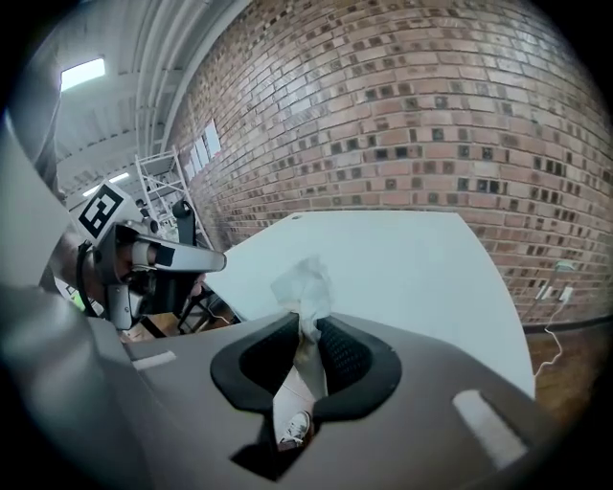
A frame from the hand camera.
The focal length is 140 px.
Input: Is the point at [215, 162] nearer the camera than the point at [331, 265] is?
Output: No.
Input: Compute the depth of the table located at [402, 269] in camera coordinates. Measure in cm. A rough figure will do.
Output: Maybe 26 cm.
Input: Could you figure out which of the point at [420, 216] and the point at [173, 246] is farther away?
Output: Probably the point at [420, 216].
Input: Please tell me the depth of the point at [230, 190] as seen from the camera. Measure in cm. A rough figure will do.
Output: Looks like 115 cm.
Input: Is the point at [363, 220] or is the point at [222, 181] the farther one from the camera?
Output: The farther one is the point at [222, 181].
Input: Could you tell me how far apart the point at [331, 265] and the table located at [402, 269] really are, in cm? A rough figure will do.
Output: The distance is about 16 cm.
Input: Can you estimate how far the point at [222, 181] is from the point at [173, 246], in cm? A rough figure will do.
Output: Roughly 134 cm in a straight line.
